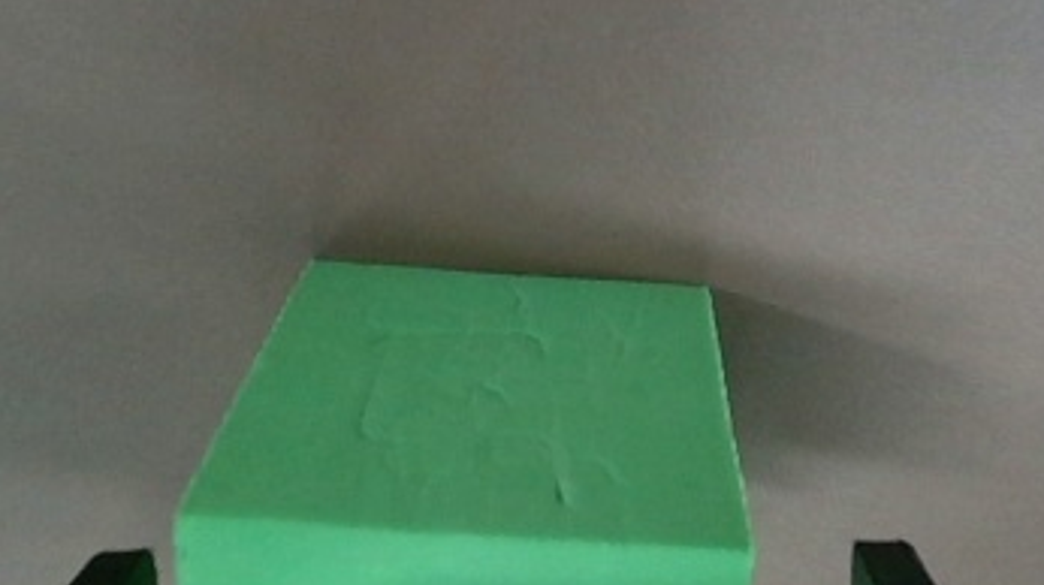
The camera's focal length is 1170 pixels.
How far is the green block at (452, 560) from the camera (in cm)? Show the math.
Physical size ≈ 6.0 cm
Opposite edges: (179, 560), (749, 560)
Size in the image = 749 − 179 = 570 px
Depth = focal length × physical size / size in the image = 1170 × 6.0 / 570 = 12.3 cm
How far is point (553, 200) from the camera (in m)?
0.17
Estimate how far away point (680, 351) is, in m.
0.16
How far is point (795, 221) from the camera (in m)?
0.17
